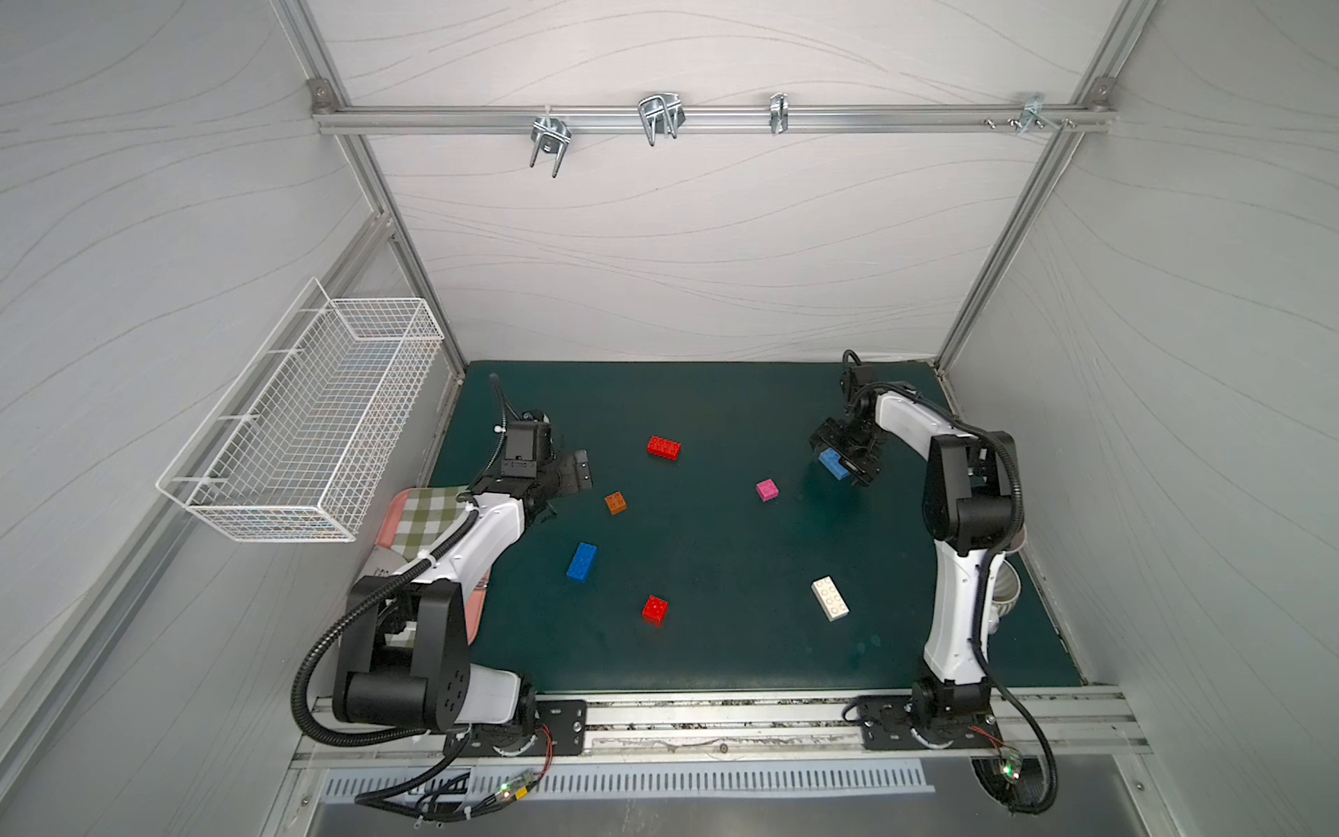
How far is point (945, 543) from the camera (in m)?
0.617
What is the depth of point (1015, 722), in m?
0.725
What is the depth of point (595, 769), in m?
0.719
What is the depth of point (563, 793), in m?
0.705
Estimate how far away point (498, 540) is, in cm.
57.7
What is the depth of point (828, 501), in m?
1.025
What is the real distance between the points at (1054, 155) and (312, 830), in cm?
152.1
